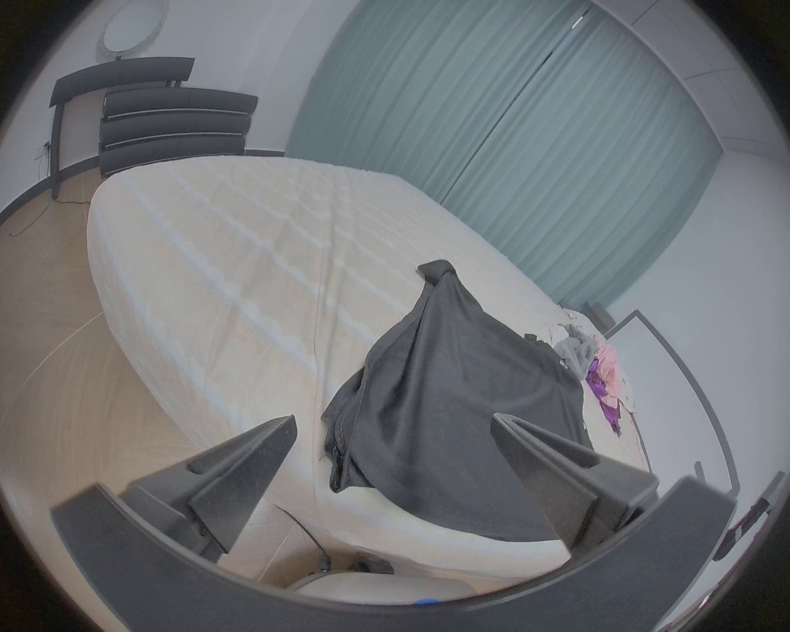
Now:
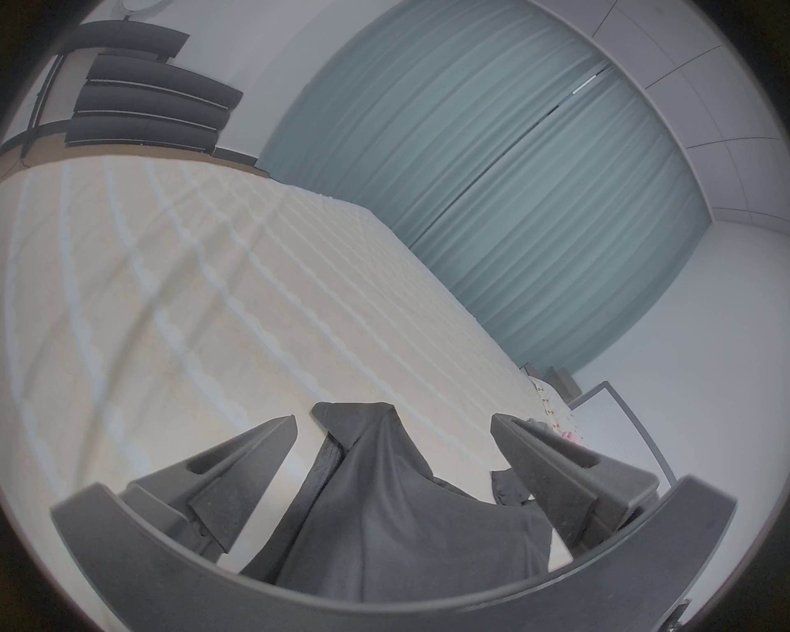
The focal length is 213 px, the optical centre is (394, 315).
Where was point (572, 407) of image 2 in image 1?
[607, 337]
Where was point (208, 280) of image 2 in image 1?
[346, 216]
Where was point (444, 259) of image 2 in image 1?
[472, 210]
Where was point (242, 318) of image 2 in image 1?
[370, 232]
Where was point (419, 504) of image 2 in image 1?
[478, 318]
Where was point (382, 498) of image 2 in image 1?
[458, 306]
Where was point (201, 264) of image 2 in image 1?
[337, 209]
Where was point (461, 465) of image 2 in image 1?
[501, 319]
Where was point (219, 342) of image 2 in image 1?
[367, 239]
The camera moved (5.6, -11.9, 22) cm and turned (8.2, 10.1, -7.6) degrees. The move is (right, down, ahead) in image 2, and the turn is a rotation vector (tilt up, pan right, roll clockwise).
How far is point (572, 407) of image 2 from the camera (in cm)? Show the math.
Match in image 1: (607, 337)
Lens distortion: too large to triangulate
Estimated depth ≈ 119.9 cm
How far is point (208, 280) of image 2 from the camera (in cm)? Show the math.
Match in image 1: (346, 216)
Lens distortion: too large to triangulate
Estimated depth ≈ 18.3 cm
